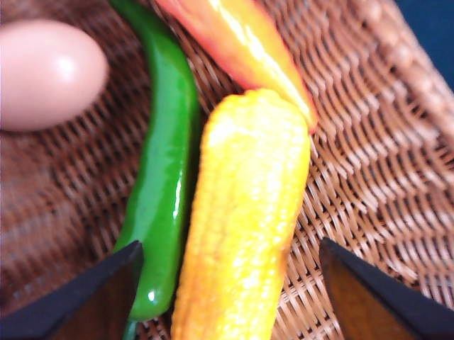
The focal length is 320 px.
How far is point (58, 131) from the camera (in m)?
0.17
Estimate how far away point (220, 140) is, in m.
0.13
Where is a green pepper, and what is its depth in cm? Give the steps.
Location: (167, 177)
Opposite edges: (155, 15), (160, 314)
Apparent span = √((160 − 155)² + (314 − 15)²) = 299 px
True span ≈ 14.0 cm
Depth = focal length × true span ÷ apparent span = 320 × 14.0 ÷ 299 = 15.0 cm
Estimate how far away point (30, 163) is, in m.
0.16
